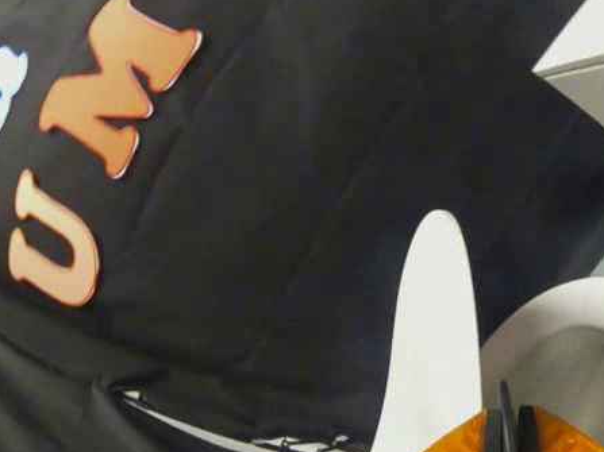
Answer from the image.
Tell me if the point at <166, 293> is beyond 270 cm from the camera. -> no
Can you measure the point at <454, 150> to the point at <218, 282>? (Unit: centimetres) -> 72.6 cm
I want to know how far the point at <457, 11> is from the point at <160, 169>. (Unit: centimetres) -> 83.1 cm
